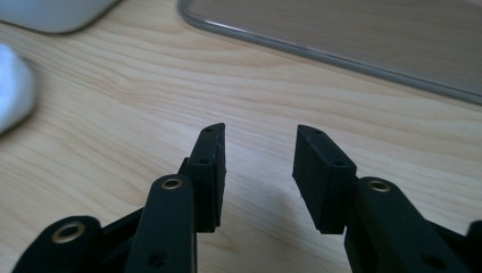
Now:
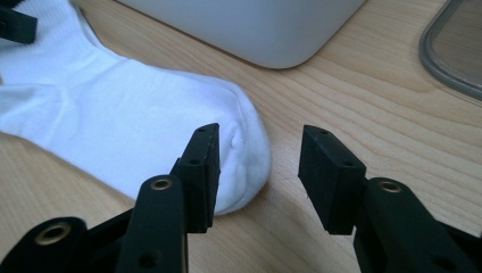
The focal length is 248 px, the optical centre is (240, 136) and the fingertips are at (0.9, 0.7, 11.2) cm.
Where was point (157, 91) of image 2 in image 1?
out of view
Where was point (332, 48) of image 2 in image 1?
[116, 12]
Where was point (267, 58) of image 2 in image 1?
[52, 23]
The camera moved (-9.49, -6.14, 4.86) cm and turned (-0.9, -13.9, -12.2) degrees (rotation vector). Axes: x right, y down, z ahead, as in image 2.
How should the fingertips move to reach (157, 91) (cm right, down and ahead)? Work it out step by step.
In image 1: out of view, so can't triangulate
Depth ≈ 16.4 cm
Right of the camera = (x − centre x) × depth ÷ focal length = (157 − 240) × 16.4 ÷ 248 = -5.5 cm
Down from the camera = (y − centre y) × depth ÷ focal length = (91 − 136) × 16.4 ÷ 248 = -3.0 cm
From the fingertips = (right, down, depth) − fingertips = (-5.5, -3.0, 16.4) − (0.9, 0.7, 11.2) = (-6.4, -3.7, 5.2) cm
Between the fingers? no
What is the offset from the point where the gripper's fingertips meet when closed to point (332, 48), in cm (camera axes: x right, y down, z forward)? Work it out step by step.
In image 1: (116, 12)
Lens distortion: small
Without the rotation = (116, 12) rotated by (0.9, 13.9, 12.2) degrees = (210, 0)
Disparity in x = 210 − 332 = -122 px
Pixels from centre = 210 − 240 = -30 px
Depth = (focal length × move right − pixels from centre × move ahead) ÷ disparity = (248 × (-9.49) − (-30) × 4.86) ÷ (-122) = (-2353.52 − (-145.8)) ÷ (-122) = -2207.72 ÷ (-122) = 18.1 cm
Right of the camera = (x − centre x) × depth ÷ focal length = (332 − 240) × 18.1 ÷ 248 = 6.7 cm
Down from the camera = (y − centre y) × depth ÷ focal length = (48 − 136) × 18.1 ÷ 248 = -6.4 cm
From the fingertips = (right, down, depth) − fingertips = (6.7, -6.4, 18.1) − (0.9, 0.7, 11.2) = (5.8, -7.1, 6.9) cm
Between the fingers? no
